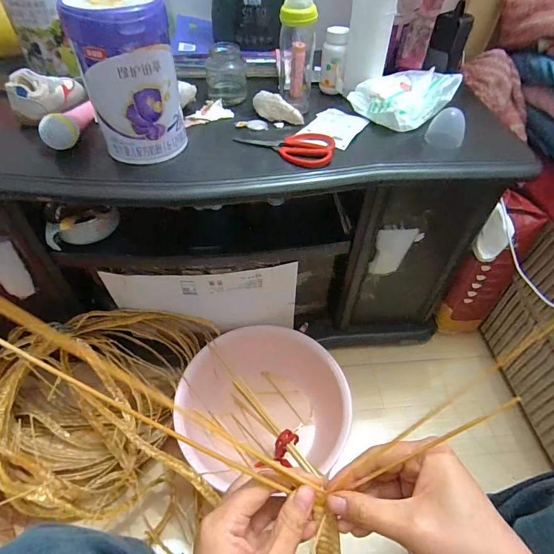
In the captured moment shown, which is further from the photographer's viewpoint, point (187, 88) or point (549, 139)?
point (549, 139)

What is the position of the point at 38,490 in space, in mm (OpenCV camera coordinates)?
(-384, 343, 582)

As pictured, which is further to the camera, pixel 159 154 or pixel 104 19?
pixel 159 154

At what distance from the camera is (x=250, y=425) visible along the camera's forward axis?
2.729 feet

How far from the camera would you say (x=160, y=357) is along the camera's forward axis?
83.0 centimetres

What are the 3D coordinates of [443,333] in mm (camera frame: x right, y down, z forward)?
(431, 148, 937)

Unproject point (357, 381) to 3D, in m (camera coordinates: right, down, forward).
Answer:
(0.200, 0.260, 0.902)

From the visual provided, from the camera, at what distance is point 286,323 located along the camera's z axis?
34.64 inches

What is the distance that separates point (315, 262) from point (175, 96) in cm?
42.0

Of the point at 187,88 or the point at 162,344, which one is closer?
the point at 187,88

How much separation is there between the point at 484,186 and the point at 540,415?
535 millimetres

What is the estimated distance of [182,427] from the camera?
0.715 metres

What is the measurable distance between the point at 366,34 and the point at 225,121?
0.965 feet

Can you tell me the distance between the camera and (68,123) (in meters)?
0.548

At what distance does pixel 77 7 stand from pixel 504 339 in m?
1.044

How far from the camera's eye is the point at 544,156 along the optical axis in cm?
77.0

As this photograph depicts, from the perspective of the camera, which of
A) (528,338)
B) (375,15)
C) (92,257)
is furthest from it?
(528,338)

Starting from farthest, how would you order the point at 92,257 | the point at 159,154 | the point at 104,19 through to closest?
the point at 92,257
the point at 159,154
the point at 104,19

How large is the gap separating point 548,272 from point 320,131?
0.568 m

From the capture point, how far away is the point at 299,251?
29.60 inches

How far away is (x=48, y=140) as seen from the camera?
541mm

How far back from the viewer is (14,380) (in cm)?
72.1

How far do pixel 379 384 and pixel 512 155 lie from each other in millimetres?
580
